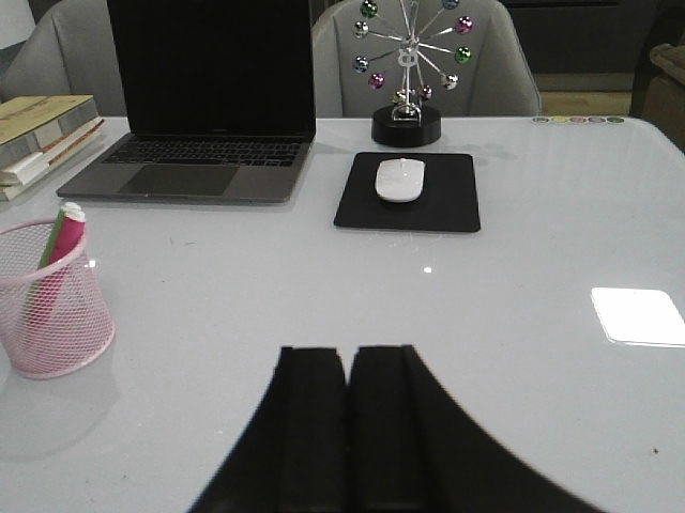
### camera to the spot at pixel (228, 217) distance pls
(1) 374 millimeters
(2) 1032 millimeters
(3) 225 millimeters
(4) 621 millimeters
4

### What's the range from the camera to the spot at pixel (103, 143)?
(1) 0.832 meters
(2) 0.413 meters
1

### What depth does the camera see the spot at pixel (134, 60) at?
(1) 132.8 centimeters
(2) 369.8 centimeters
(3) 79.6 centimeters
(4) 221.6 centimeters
3

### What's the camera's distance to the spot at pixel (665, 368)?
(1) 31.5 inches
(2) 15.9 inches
2

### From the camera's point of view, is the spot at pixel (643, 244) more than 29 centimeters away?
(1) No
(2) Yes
2

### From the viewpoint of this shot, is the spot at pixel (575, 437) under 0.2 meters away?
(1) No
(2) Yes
1

